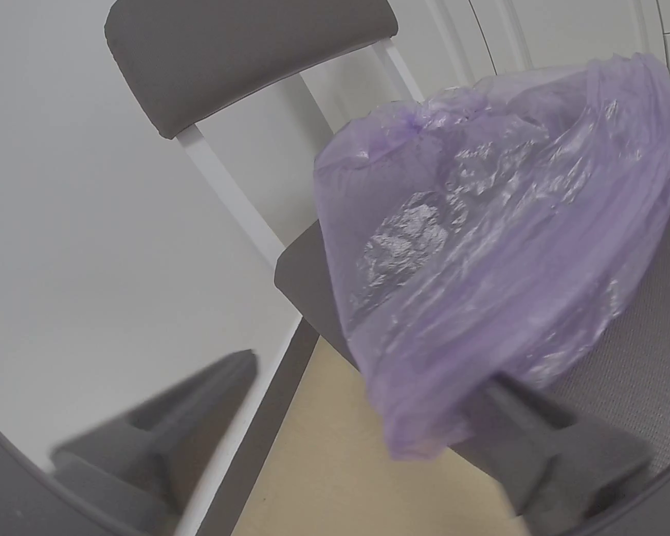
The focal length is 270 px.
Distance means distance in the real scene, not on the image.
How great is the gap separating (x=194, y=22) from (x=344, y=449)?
73.9 centimetres

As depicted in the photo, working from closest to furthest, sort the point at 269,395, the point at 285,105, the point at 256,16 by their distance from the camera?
1. the point at 256,16
2. the point at 269,395
3. the point at 285,105

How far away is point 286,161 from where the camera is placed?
748mm

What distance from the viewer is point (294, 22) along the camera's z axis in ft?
0.758

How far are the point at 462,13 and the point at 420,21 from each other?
82mm

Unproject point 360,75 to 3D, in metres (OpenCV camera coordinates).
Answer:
(0.053, -0.412, 0.476)

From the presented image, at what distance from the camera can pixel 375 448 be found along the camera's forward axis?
0.493 meters

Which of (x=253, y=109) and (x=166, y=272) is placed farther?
(x=253, y=109)

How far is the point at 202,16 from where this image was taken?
0.183 meters

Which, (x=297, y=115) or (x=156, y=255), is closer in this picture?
(x=156, y=255)

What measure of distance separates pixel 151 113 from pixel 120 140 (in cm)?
32.4

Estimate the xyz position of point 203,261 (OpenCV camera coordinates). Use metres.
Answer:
(-0.284, -0.009, 0.548)

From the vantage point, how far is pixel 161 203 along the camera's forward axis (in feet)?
1.552

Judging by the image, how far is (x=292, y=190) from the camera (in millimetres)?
772

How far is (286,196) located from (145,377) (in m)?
0.569

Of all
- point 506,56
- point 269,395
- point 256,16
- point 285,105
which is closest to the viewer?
point 256,16

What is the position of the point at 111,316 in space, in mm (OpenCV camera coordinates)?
(-392, 100, 393)

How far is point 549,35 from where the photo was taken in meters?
0.277

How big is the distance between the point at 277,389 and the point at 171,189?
1.726ft

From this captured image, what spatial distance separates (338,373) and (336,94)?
2.251 feet

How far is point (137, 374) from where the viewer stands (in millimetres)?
414

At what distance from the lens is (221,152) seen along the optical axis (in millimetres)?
577

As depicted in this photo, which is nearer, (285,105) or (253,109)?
(253,109)
